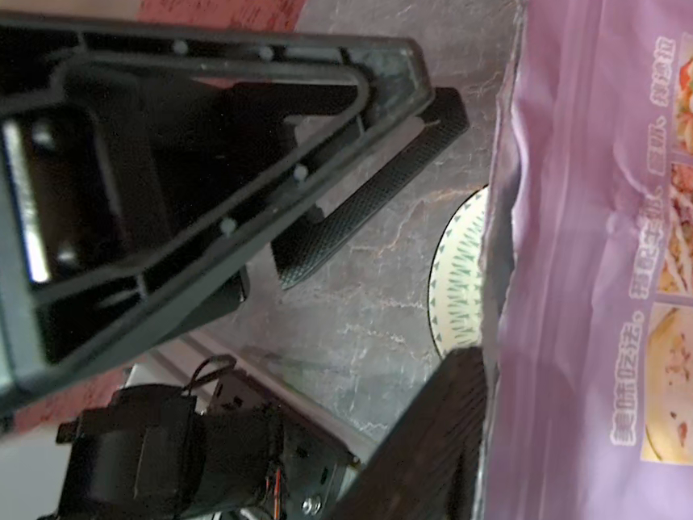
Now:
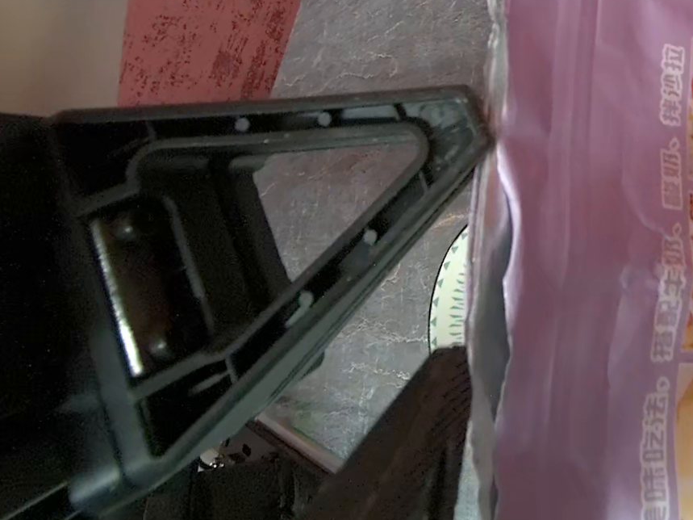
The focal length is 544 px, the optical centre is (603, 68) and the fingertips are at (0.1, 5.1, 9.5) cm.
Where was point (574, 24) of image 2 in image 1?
[582, 13]
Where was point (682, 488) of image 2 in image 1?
[648, 402]
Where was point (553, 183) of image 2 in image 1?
[556, 141]
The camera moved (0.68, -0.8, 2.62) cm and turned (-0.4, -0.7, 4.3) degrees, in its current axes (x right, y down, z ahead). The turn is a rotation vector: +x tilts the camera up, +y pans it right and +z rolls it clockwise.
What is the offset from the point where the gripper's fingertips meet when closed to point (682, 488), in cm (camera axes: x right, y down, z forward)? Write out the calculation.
In image 1: (648, 402)
Lens distortion: small
Without the rotation = (648, 402) rotated by (0.4, 0.7, -4.3) degrees = (679, 393)
Shift in y = 393 - 488 = -95 px
Pixels from centre = 393 - 68 = 325 px
Depth = (focal length × move down - pixels from centre × move ahead) / shift = (544 × (-0.8) - 325 × 2.62) / (-95) = (-435.2 - 851.5) / (-95) = -1286.7 / (-95) = 13.5 cm
Right of the camera ≈ 2.0 cm
Down from the camera ≈ 9.7 cm
Offset = (right, down, depth) - fingertips = (2.0, 9.7, 13.5) - (0.1, 5.1, 9.5) = (1.9, 4.6, 4.0) cm
Is that point where the fingertips would close? no
